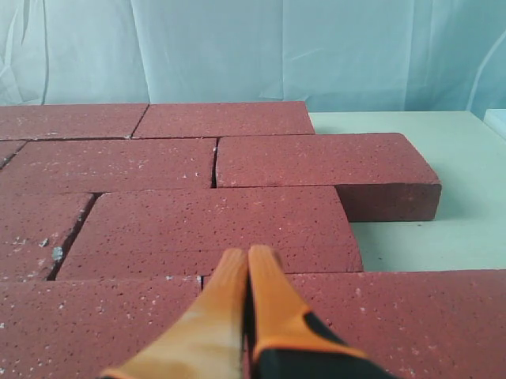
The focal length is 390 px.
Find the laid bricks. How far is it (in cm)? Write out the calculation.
Position in the image: (213, 226)
Opposite edges: (79, 235), (350, 228)
Size in the image = sqrt((350 - 79)**2 + (235 - 228)**2) = 271 px
Physical size ~ 23.7 cm
Distance = focal length * physical size / size in the image = 390 * 23.7 / 271 = 34.1 cm
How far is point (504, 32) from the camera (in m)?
0.642
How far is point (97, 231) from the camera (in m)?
0.344
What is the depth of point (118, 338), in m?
0.255
